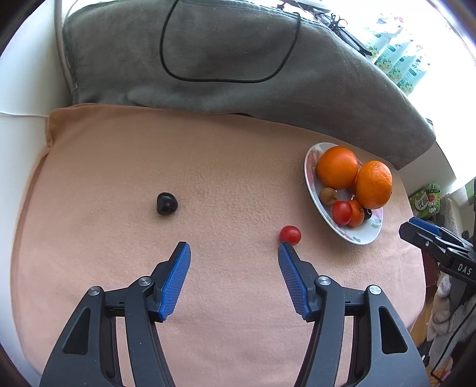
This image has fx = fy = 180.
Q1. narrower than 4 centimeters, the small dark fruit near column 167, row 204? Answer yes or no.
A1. yes

